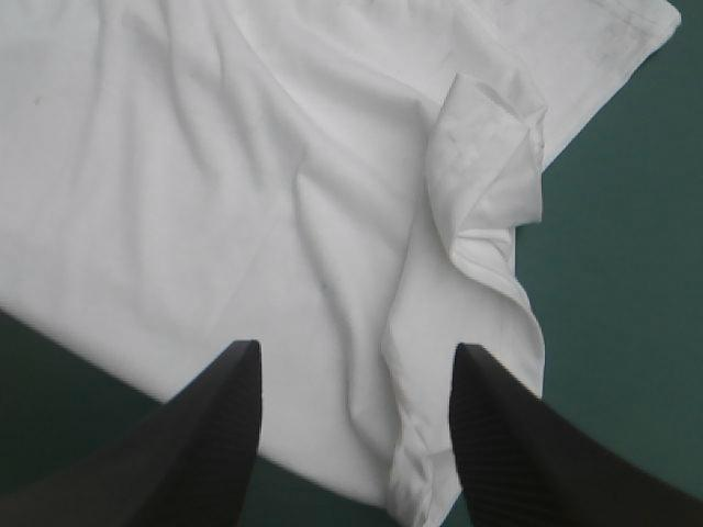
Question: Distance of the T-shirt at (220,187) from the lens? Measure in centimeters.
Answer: around 30 centimeters

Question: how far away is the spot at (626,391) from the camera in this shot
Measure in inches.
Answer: around 10 inches

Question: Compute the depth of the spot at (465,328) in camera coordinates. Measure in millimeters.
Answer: around 277 millimeters

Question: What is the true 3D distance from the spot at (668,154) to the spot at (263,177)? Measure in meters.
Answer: around 0.21 meters

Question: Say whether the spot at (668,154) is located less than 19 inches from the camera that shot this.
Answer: yes

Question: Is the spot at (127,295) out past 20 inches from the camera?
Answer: no

